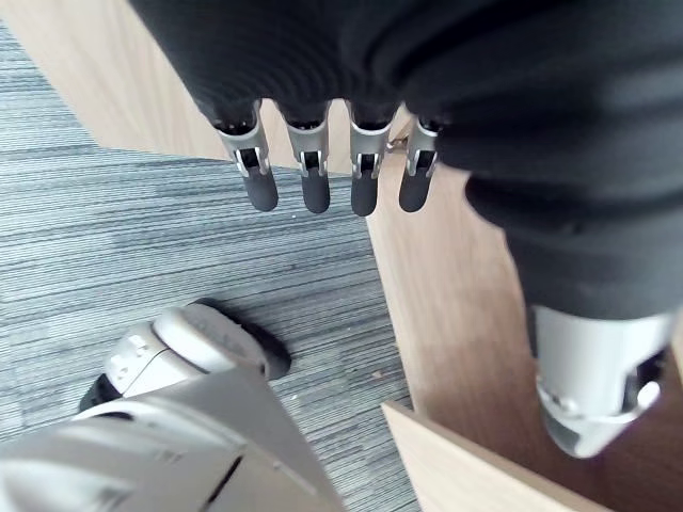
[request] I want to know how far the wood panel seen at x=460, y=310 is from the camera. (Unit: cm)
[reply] roughly 61.8 centimetres
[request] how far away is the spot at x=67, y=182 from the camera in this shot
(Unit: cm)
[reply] roughly 50.9 centimetres
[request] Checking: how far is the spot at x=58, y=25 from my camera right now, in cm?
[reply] roughly 27.9 centimetres
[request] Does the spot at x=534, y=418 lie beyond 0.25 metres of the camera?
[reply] yes
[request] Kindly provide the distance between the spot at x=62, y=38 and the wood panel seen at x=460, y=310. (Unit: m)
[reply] roughly 0.642 metres
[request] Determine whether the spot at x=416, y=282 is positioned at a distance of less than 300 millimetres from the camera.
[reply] no
